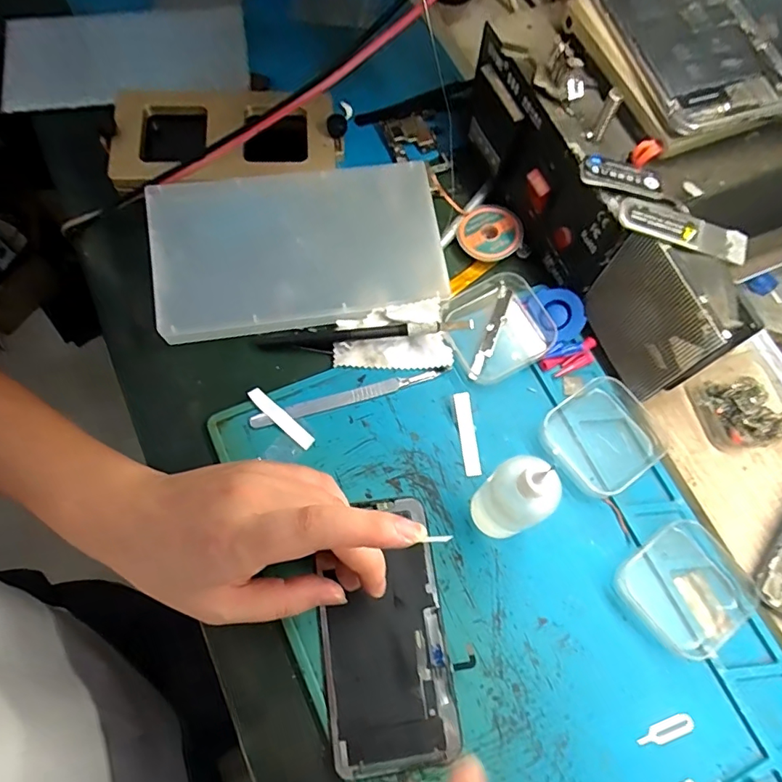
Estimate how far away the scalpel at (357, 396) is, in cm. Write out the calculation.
Endpoints: (248, 423), (443, 371)
Actual size ≈ 12.8 cm
Size in pixels = √((443 − 248)² + (423 − 371)²) = 202 px
Focal length ≈ 500 px
Distance = focal length × actual size ÷ size in pixels = 500 × 12.8 ÷ 202 = 31.7 cm
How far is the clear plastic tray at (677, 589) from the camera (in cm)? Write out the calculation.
Endpoints: (644, 545), (730, 638)
Actual size ≈ 7.3 cm
Size in pixels = √((730 − 644)² + (638 − 545)²) = 127 px
Distance = focal length × actual size ÷ size in pixels = 500 × 7.3 ÷ 127 = 28.7 cm
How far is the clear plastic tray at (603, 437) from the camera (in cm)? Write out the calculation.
Endpoints: (569, 396), (633, 483)
Actual size ≈ 6.8 cm
Size in pixels = √((633 − 569)² + (483 − 396)²) = 108 px
Distance = focal length × actual size ÷ size in pixels = 500 × 6.8 ÷ 108 = 31.5 cm
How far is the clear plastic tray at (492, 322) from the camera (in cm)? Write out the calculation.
Endpoints: (453, 352), (543, 305)
Actual size ≈ 6.7 cm
Size in pixels = √((543 − 453)² + (352 − 305)²) = 102 px
Distance = focal length × actual size ÷ size in pixels = 500 × 6.7 ÷ 102 = 32.8 cm
